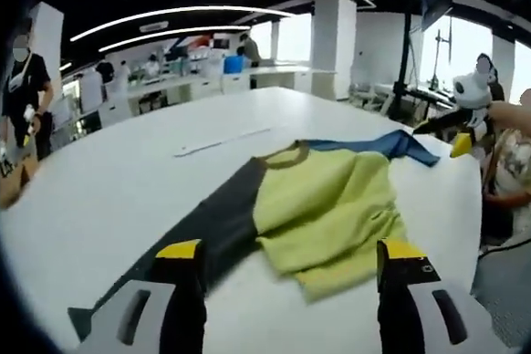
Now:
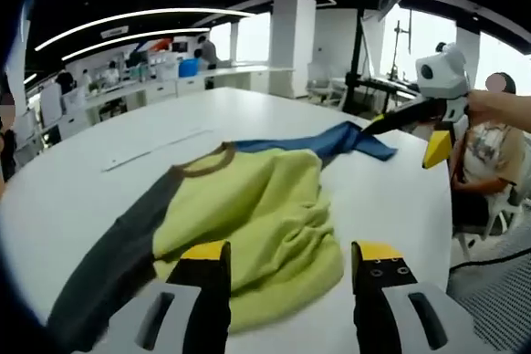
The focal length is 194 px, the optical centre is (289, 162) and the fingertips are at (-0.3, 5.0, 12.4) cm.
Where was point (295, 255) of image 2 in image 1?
[376, 231]
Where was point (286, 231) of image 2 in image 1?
[371, 212]
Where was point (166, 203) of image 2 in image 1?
[254, 189]
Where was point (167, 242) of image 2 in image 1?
[267, 220]
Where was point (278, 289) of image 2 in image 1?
[364, 257]
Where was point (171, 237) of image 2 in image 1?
[271, 217]
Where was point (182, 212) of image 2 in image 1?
[275, 196]
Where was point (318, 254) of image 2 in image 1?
[391, 231]
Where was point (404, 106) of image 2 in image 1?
[441, 114]
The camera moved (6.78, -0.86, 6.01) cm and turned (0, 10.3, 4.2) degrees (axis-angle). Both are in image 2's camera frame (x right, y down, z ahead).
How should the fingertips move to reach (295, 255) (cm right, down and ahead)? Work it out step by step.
Same point in image 1: (376, 231)
Lens distortion: too large to triangulate
Estimated depth ≈ 16.5 cm
Right of the camera ≈ 0.5 cm
Down from the camera ≈ 8.7 cm
From the fingertips = (right, down, depth) − fingertips = (0.5, 8.7, 16.5) − (-0.3, 5.0, 12.4) = (0.8, 3.7, 4.1) cm
Would closing now pinch that exact spot? no
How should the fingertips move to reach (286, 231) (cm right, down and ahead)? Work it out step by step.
Same point in image 1: (371, 212)
Lens distortion: too large to triangulate
Estimated depth ≈ 17.1 cm
Right of the camera ≈ -0.3 cm
Down from the camera ≈ 6.4 cm
From the fingertips = (right, down, depth) − fingertips = (-0.3, 6.4, 17.1) − (-0.3, 5.0, 12.4) = (0.0, 1.4, 4.7) cm
Would closing now pinch that exact spot? no
